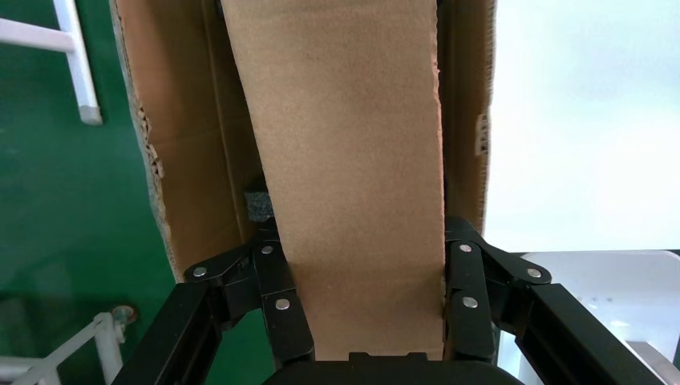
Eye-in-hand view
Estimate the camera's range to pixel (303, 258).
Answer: 11.7 cm
